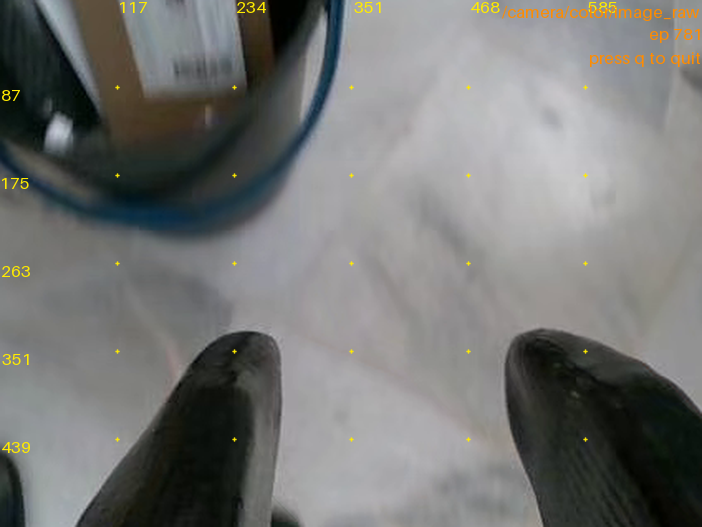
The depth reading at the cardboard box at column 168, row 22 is 49.8cm.
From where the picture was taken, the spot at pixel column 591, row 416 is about 7.3cm away.
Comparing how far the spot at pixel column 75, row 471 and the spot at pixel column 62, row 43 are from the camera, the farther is the spot at pixel column 75, row 471.
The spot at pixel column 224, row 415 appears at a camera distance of 6.7cm.
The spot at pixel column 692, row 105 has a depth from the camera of 70.8cm.
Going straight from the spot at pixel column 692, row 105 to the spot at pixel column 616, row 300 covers 21.6cm.
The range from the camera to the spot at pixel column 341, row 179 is 68.0cm.
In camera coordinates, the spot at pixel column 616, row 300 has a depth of 66.8cm.
